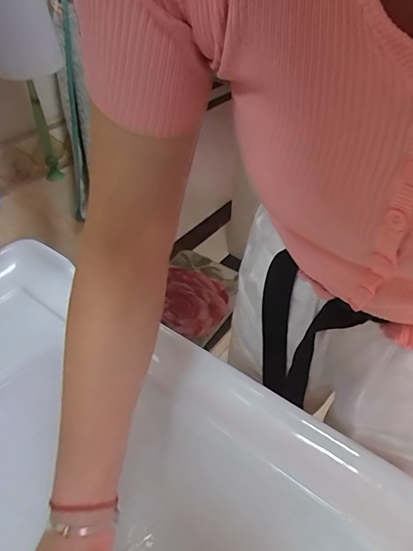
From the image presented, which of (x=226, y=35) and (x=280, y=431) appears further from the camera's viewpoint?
(x=280, y=431)

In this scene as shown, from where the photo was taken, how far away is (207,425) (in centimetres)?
46.7

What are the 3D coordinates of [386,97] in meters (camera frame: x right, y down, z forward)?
(0.082, -0.080, 0.188)

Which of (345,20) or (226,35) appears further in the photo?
(226,35)

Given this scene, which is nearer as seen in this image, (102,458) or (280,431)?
(102,458)

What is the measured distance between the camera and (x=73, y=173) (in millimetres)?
662

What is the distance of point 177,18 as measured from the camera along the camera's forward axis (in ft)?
0.717

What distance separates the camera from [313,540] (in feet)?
1.385

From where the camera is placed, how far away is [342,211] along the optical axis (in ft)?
0.783

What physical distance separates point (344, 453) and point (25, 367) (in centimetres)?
39.8

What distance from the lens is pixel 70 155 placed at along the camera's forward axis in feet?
2.085

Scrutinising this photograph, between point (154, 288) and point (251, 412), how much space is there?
208 mm

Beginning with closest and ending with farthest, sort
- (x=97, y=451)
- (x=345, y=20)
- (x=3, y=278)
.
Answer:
(x=345, y=20) < (x=97, y=451) < (x=3, y=278)

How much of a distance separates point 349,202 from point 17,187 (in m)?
0.504

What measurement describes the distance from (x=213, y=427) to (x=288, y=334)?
0.449 ft

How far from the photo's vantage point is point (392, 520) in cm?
40.9

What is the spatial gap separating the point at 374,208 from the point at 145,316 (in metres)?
0.212

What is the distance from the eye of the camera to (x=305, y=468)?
0.454 m

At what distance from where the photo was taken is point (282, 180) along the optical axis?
0.820 ft

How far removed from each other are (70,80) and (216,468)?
1.690 feet

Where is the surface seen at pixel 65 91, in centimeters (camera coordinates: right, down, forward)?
(-18.9, -24.6, 56.0)

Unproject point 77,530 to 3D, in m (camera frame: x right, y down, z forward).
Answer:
(-0.100, 0.199, 0.323)

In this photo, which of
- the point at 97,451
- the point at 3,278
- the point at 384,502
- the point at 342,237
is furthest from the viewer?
the point at 3,278
